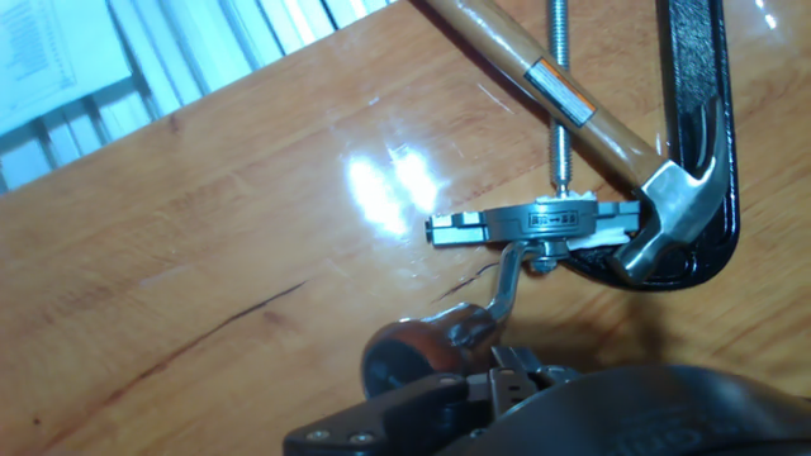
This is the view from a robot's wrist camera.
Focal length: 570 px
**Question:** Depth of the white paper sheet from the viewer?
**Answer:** 0.443 meters

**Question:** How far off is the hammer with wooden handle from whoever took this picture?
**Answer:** 0.394 meters

